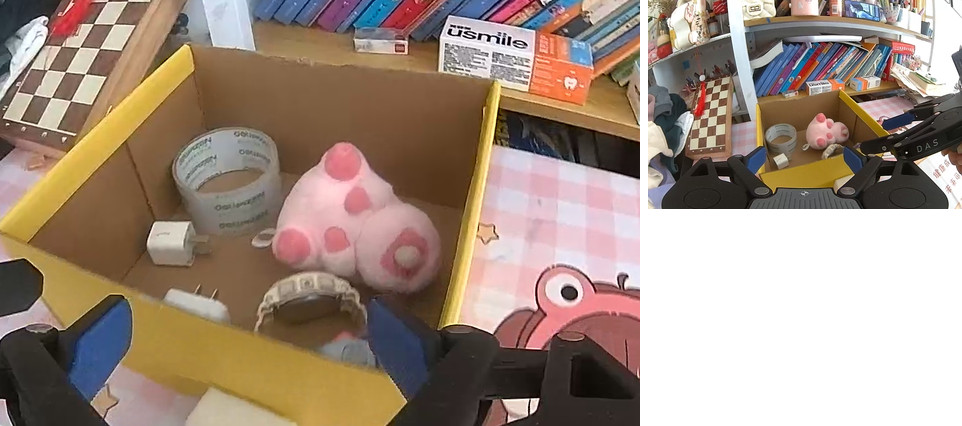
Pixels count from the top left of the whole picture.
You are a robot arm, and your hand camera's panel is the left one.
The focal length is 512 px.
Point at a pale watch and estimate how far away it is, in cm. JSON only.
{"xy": [307, 305], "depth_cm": 29.9}
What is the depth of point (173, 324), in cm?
21.9
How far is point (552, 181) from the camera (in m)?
0.377
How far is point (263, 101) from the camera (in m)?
0.392
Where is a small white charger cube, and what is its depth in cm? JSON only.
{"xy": [170, 242], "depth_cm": 36.2}
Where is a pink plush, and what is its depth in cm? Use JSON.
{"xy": [351, 227], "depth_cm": 30.0}
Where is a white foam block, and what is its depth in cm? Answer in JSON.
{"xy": [240, 417], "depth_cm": 24.3}
